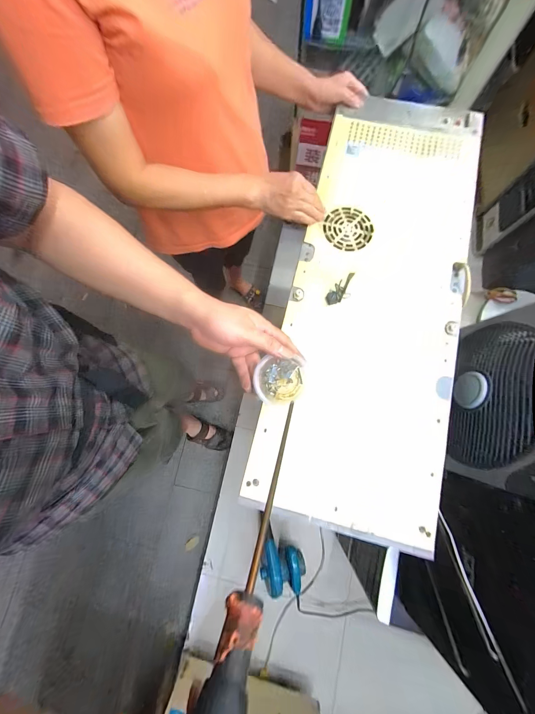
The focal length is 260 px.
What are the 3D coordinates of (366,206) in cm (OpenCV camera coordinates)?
(21.1, -32.3, 55.3)

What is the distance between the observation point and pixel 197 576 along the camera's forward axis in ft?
3.667

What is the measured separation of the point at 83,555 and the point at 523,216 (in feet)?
8.021

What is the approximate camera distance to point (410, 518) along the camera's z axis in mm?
400

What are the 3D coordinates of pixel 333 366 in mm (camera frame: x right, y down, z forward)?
(118, 16, 460)

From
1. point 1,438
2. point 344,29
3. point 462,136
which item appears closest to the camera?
point 1,438

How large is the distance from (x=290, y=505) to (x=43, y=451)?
1.083ft

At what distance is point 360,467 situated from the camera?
1.395ft

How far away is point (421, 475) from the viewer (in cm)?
41.2

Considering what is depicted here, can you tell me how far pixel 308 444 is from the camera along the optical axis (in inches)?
17.58

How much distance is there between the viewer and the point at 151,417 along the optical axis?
0.667m

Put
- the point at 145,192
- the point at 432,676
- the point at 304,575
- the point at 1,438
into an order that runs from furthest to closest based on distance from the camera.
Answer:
the point at 432,676, the point at 304,575, the point at 145,192, the point at 1,438

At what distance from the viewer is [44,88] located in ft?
1.016

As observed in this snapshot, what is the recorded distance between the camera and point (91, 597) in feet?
3.517

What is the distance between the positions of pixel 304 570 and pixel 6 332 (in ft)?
3.921

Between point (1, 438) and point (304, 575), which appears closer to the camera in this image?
point (1, 438)

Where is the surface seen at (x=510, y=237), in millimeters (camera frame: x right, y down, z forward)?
(1098, -541, 1168)

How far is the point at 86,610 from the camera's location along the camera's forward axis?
1039mm

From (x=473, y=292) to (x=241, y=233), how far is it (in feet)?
4.097

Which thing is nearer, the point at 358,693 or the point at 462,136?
the point at 462,136

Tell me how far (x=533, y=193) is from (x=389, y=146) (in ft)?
3.432

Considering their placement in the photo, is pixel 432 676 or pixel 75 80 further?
pixel 432 676

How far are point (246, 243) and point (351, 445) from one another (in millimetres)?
873
